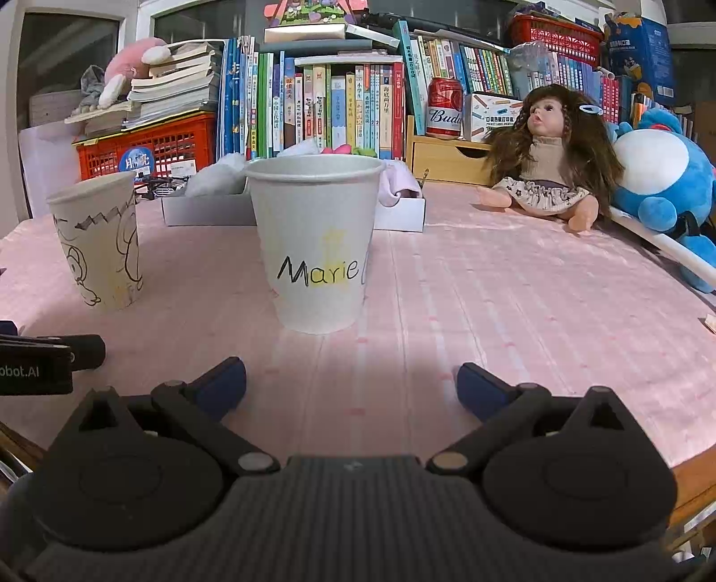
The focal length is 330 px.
Which sits closer to the camera, the spot at [145, 307] or the spot at [225, 250], in this frame?
[A] the spot at [225, 250]
[B] the spot at [145, 307]
B
Depth estimate for the spot at [545, 502], please.
[A] 8 centimeters
[B] 2 centimeters
[C] 4 centimeters
[D] 1 centimeter
C
please estimate depth for the spot at [526, 137]
[A] 43 centimeters
[B] 65 centimeters
A
Tell me how much more distant the spot at [314, 80] is than the spot at [460, 211].
[A] 18 centimeters
[B] 12 centimeters
[C] 8 centimeters
[D] 6 centimeters
B
Measure the straight-line distance from the spot at [225, 250] to the spot at [526, 137].
[A] 127 centimeters
[B] 46 centimeters
[C] 76 centimeters
B
Next, the distance between the spot at [145, 307] and the spot at [460, 211].
[A] 81 centimeters
[B] 38 centimeters
[C] 17 centimeters
B
Work out how far the spot at [545, 502] is from the spot at [314, 80].
[A] 427 centimeters
[B] 123 centimeters
[C] 66 centimeters
[D] 229 centimeters
C
